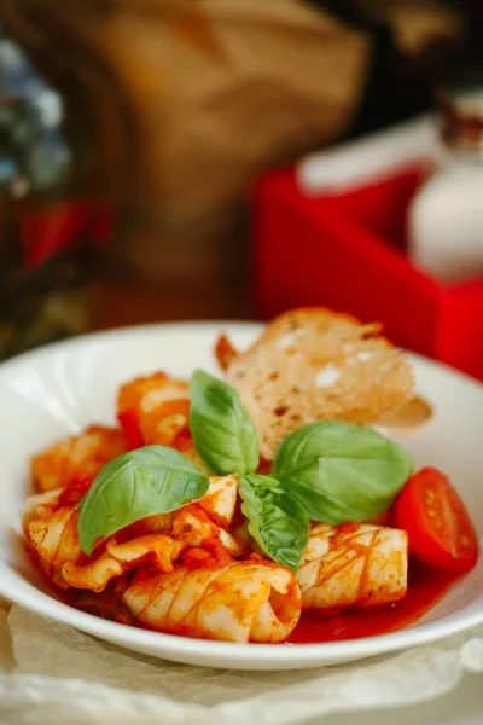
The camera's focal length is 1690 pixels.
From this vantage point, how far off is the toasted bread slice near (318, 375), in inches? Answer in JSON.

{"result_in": 25.5}

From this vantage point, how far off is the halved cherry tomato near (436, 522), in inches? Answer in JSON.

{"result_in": 23.0}

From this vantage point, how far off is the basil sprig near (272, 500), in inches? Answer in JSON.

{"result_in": 22.4}

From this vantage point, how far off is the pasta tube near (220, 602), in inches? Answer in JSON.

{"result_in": 20.8}

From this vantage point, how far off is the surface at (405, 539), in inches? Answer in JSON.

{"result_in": 22.5}

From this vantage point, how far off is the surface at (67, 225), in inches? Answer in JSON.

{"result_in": 30.7}

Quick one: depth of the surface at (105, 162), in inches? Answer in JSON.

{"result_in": 31.0}

